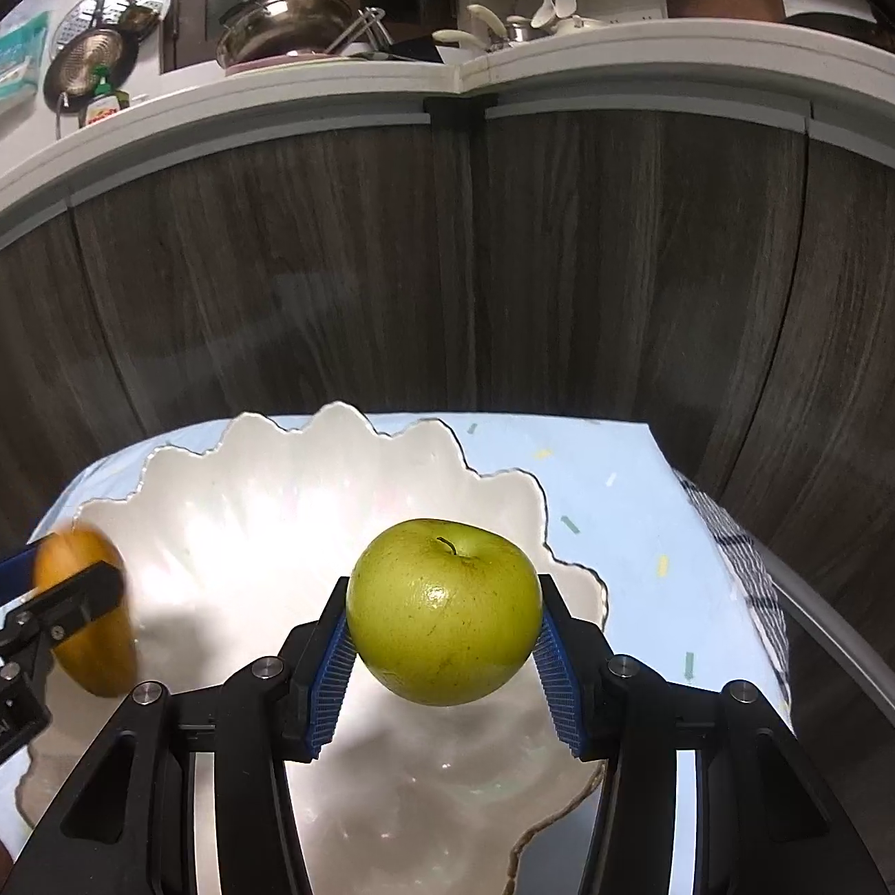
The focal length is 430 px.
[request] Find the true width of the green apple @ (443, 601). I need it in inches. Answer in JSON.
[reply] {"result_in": 1.7}
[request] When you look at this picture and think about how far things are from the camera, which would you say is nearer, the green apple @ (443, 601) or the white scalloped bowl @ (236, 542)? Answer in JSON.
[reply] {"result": "green apple"}
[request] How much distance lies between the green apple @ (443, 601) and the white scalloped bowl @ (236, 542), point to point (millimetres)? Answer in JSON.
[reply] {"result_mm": 205}
